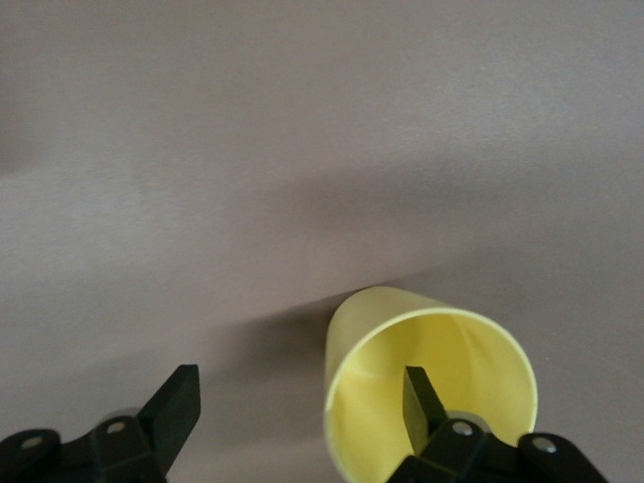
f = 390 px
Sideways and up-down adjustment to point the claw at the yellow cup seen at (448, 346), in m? 0.073 m right; 0.008 m up
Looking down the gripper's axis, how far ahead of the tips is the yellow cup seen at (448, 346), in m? 0.035 m
